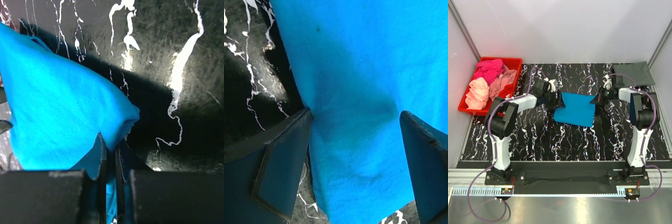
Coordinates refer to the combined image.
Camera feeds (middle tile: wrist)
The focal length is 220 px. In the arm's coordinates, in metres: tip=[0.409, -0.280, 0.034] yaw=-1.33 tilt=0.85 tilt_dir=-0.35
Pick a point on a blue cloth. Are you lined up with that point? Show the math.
Blue cloth: pixel (402, 35)
Where the gripper would land if lowered straight down: (351, 115)
Offset right in the picture ≈ 0.040 m
Offset up in the picture ≈ 0.054 m
Picture right, in the arm's axes = (cos(yaw), sin(yaw)) = (cos(-1.33), sin(-1.33)) = (0.238, -0.971)
Picture up, in the arm's axes = (-sin(yaw), cos(yaw)) = (0.971, 0.238)
Move = offset right × picture right + offset up × picture up = 0.040 × (0.238, -0.971) + 0.054 × (0.971, 0.238) = (0.062, -0.026) m
Goal = tip + move = (0.409, -0.280) + (0.062, -0.026) = (0.471, -0.306) m
Length of the move = √(0.062² + (-0.026)²) = 0.067 m
Lined up (within 0.02 m)? 0.067 ≥ 0.02, so no
